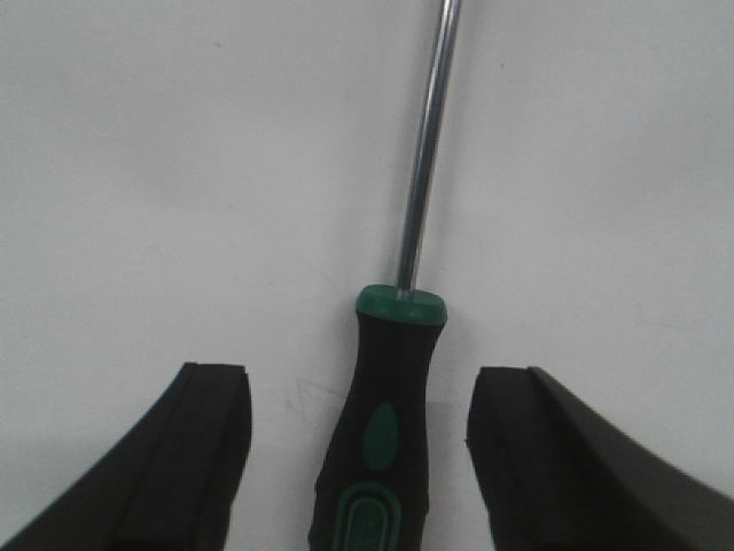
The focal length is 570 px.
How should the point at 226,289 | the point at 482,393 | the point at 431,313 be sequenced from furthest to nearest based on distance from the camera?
1. the point at 226,289
2. the point at 431,313
3. the point at 482,393

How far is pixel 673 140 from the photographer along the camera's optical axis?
0.157 meters

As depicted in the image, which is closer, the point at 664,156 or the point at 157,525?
the point at 157,525

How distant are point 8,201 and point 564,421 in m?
0.169

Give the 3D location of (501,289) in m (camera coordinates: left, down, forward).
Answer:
(-0.039, 0.010, 0.166)

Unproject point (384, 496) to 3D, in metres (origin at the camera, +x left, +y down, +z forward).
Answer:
(-0.004, 0.064, 0.153)

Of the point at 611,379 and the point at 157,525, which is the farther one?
the point at 611,379

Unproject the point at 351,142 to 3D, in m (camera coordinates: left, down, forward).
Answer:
(0.005, -0.033, 0.164)

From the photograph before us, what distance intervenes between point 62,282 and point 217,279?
4.9cm

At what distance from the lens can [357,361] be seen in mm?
162

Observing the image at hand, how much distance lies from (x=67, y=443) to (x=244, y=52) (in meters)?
0.134

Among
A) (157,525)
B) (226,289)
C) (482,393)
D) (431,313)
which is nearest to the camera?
(157,525)

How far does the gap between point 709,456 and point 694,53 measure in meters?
0.114

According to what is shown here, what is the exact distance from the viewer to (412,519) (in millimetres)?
155

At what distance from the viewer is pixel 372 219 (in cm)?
16.6

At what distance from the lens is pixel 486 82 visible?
15.9 centimetres

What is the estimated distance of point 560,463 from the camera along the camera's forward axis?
0.087 metres

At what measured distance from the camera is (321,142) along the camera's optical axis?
0.540 ft

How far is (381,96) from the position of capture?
0.162 metres

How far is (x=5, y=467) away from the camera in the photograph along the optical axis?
0.611ft

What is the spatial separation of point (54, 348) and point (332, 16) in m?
0.132

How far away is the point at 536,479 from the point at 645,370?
0.098 meters

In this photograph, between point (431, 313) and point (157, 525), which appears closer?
point (157, 525)
